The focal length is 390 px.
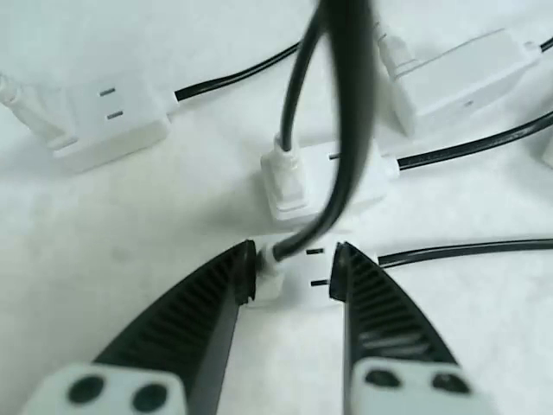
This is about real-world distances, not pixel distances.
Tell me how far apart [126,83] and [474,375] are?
189mm

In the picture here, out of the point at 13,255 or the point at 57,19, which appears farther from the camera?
the point at 57,19

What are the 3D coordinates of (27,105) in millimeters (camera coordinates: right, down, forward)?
(-97, -38, 146)

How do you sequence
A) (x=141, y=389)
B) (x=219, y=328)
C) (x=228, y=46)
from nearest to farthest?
(x=141, y=389)
(x=219, y=328)
(x=228, y=46)

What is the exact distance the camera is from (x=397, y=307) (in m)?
0.101

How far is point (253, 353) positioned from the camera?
157 mm

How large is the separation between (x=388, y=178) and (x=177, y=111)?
0.102 m

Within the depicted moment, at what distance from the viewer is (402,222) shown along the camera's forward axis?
171mm

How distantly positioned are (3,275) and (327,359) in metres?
0.141

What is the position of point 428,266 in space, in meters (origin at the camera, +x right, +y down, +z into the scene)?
(0.061, 0.025, 0.166)

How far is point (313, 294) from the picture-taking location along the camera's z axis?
0.155 meters

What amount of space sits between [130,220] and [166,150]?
0.036m

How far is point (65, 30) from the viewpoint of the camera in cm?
19.7

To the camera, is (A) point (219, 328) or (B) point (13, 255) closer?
(A) point (219, 328)

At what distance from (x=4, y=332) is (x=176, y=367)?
0.401ft

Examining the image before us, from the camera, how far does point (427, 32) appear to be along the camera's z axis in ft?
0.643

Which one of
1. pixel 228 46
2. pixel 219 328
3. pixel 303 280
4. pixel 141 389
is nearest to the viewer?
pixel 141 389

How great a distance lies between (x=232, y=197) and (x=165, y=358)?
0.320ft

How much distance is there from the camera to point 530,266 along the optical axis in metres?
0.166

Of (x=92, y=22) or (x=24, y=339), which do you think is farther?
(x=92, y=22)

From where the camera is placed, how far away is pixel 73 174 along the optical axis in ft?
0.577

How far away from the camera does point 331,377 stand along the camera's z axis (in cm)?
15.5

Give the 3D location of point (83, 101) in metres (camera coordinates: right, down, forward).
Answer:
(-0.086, -0.045, 0.166)
